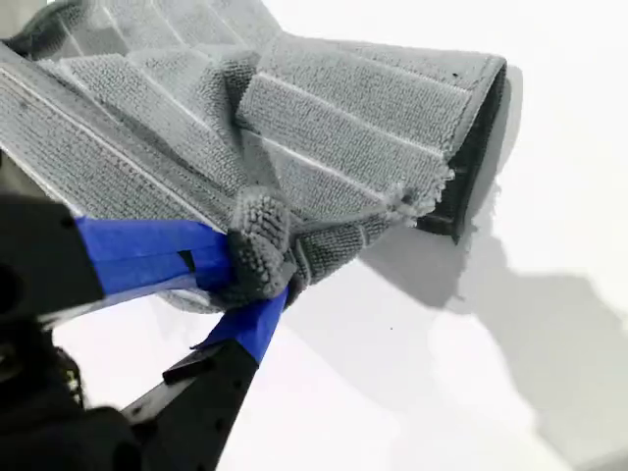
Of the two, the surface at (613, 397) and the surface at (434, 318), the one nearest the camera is the surface at (613, 397).
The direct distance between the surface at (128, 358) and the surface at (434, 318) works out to 371 millimetres.
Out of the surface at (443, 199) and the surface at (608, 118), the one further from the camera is the surface at (443, 199).
